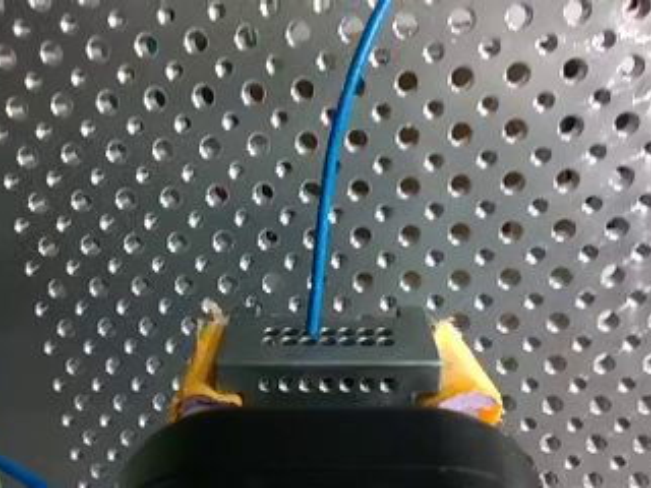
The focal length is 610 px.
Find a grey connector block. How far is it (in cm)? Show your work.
Position in the image: (367, 364)
Endpoints: (218, 356), (438, 356)
Span in pixels = 438 − 218 = 220 px
True span ≈ 3.9 cm
Depth = focal length × true span ÷ span in pixels = 610 × 3.9 ÷ 220 = 10.8 cm
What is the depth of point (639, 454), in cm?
27.6
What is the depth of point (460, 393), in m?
0.112
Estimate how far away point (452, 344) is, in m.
0.124
